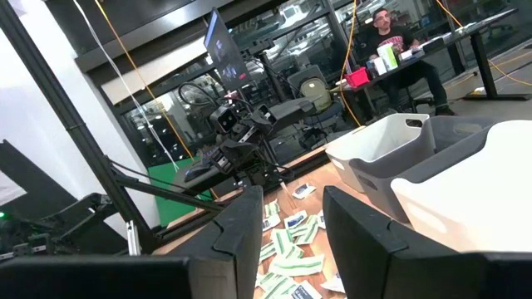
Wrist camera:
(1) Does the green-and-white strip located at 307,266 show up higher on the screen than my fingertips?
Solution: no
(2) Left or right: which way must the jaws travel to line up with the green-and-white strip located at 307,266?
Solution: right
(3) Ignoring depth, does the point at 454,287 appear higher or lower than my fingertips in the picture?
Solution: lower
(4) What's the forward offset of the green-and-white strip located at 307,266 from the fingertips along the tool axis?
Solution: 0.216 m
